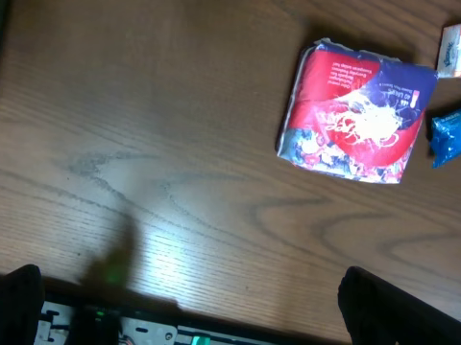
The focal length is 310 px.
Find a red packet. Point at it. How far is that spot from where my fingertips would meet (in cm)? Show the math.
Where the fingertips would meet: pixel (185, 283), depth ~ 9.5 cm
Red packet: pixel (357, 114), depth ~ 30.5 cm
Ahead = object depth - fingertip depth = 30.5 - 9.5 = 21.0 cm
Right of the fingertips ~ 16.7 cm
Down from the fingertips ~ -9.2 cm
Straight-line distance = sqrt(ahead**2 + right**2 + down**2) = sqrt(21.0**2 + 16.7**2 + (-9.2)**2) = 28.4 cm
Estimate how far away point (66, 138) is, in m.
0.348
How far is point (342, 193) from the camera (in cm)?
39.0
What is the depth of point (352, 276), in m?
0.089
